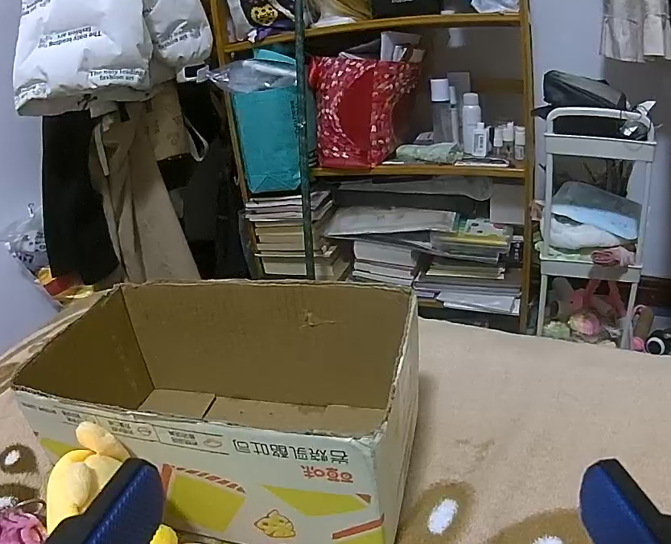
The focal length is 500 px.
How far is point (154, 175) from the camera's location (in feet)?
3.904

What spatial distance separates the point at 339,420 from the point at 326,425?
0.011 m

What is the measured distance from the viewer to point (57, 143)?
1.057m

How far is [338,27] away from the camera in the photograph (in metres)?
0.983

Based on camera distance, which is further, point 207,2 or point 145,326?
point 207,2

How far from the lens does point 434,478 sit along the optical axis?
313 millimetres

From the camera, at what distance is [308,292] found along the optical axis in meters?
0.351

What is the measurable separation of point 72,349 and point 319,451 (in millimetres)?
225

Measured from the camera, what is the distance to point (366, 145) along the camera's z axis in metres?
1.070

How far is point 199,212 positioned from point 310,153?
38.4cm

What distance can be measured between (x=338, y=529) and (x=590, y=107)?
2.507ft

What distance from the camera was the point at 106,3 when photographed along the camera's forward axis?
822 mm

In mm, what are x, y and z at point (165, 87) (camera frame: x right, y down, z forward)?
(-434, -475, 1154)

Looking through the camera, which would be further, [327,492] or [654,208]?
[654,208]

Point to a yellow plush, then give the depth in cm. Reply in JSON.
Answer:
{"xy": [84, 478], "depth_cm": 20.4}

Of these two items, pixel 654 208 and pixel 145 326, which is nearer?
pixel 145 326

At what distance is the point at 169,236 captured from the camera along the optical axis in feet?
4.077

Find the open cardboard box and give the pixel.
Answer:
(246, 413)

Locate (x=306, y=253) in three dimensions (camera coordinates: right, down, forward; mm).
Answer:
(-64, -40, 1078)
